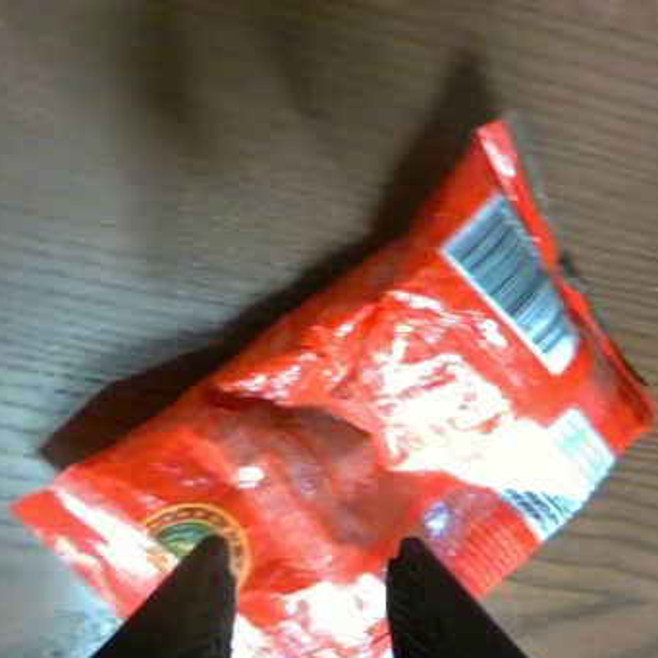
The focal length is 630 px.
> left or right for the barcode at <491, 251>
right
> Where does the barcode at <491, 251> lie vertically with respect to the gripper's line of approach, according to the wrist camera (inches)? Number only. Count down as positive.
-1
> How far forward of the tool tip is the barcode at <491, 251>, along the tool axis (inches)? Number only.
3
